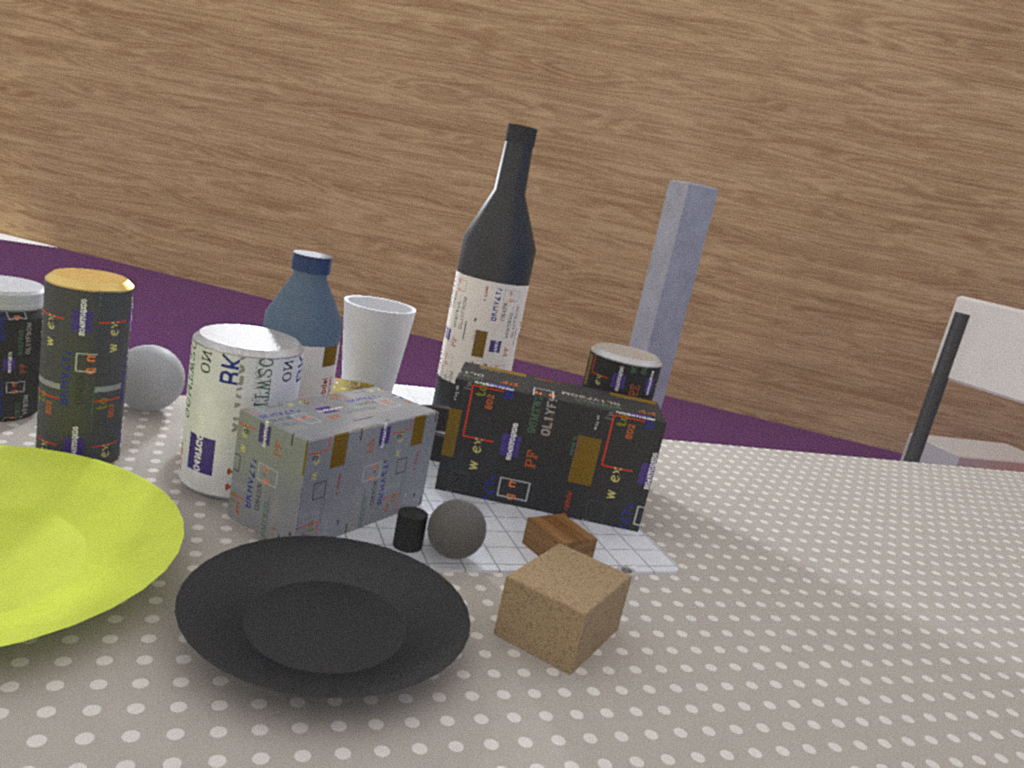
please estimate depth for the ball at pixel (456, 529) Maybe 51.0 cm.
Which is at a greater distance from the camera, point (44, 673) or the cup at pixel (374, 339)? The cup at pixel (374, 339) is deeper.
What's the distance to the plate at pixel (322, 616) from the camera position? Estimated at 42.9 cm.
Distance from camera to the cap at pixel (410, 529): does it exceed 30 cm? yes
depth from camera for point (277, 255) Close to 425.0 cm.
